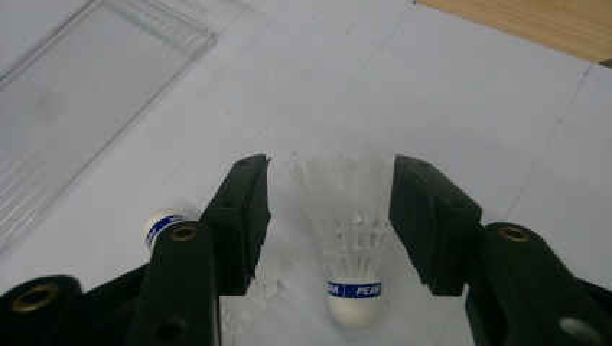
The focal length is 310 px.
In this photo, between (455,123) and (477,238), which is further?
(455,123)

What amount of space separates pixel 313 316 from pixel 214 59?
19.7 centimetres

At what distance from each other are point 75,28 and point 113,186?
0.18 m

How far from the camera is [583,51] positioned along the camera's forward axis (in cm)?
20.3

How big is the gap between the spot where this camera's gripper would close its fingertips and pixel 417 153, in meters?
0.10

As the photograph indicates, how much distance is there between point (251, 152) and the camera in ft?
0.68

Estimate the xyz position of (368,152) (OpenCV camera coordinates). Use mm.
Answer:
(39, -13, 193)

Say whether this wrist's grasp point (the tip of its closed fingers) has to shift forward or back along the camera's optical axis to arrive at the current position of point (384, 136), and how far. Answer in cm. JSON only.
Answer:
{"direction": "forward", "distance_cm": 8.3}

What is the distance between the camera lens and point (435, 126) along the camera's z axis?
0.19 metres

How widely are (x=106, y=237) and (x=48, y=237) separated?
4.3 cm

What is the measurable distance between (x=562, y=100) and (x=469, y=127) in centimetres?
5.7

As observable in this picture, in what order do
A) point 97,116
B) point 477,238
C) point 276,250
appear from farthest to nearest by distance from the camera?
point 97,116 → point 276,250 → point 477,238

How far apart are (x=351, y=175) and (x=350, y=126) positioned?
0.115ft

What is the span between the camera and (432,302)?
0.16 meters

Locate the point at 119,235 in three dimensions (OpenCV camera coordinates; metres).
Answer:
(-0.118, 0.040, 0.198)

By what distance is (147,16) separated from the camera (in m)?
0.27

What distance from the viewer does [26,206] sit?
0.710 feet

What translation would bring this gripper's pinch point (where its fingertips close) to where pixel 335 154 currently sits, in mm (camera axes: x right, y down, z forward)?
(10, -18, 84)

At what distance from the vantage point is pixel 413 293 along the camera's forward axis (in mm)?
159

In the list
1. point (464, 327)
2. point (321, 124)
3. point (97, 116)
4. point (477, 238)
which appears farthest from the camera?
point (97, 116)

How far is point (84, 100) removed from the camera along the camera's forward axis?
0.810ft

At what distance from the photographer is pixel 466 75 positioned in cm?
20.3

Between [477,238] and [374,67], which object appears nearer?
[477,238]

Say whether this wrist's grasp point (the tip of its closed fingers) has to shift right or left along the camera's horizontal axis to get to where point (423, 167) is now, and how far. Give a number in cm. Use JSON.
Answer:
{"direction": "right", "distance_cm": 2.7}

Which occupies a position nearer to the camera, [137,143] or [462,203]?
[462,203]

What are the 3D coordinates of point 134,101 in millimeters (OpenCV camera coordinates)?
(-130, -54, 238)

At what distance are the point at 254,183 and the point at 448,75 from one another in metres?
0.17
